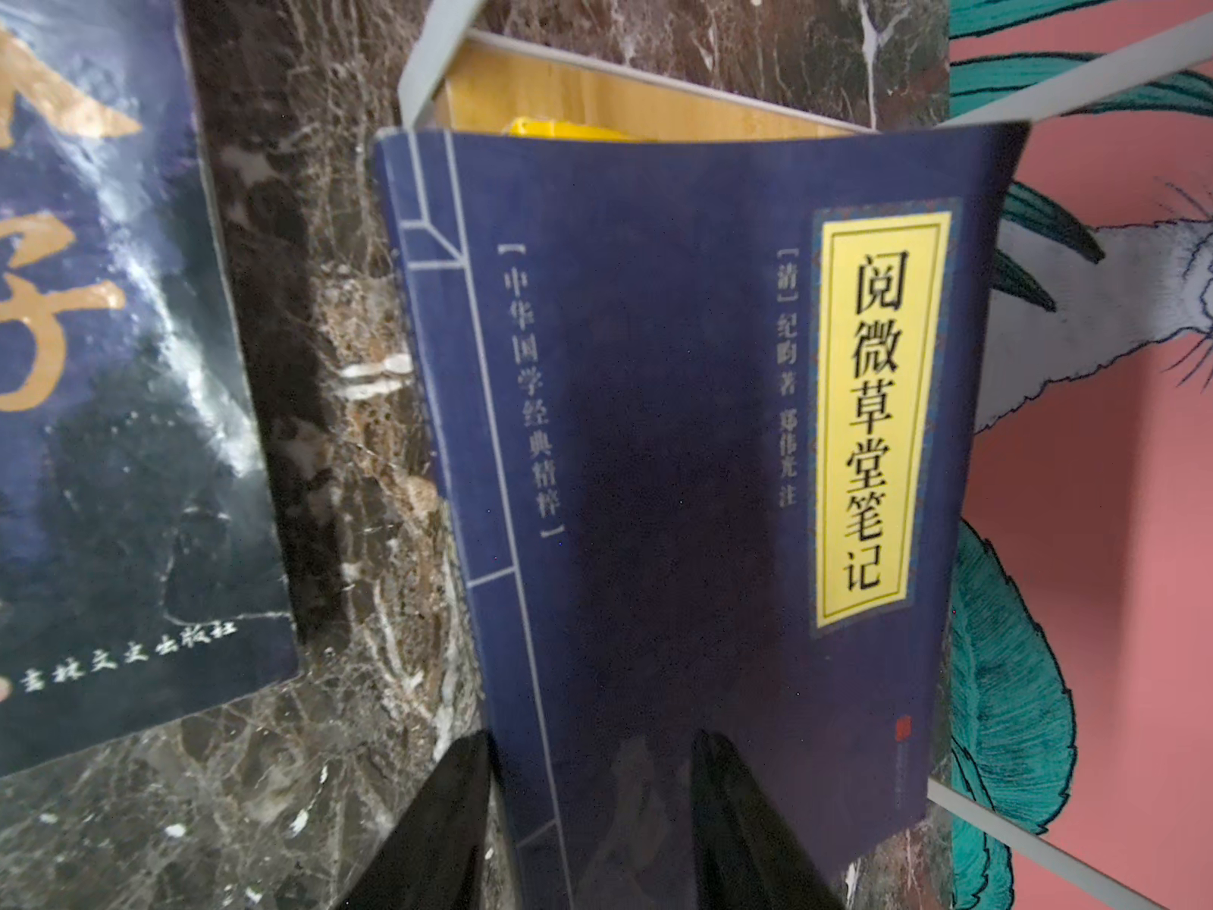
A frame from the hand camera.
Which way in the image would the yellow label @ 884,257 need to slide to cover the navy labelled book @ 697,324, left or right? left
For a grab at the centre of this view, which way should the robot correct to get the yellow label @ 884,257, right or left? right
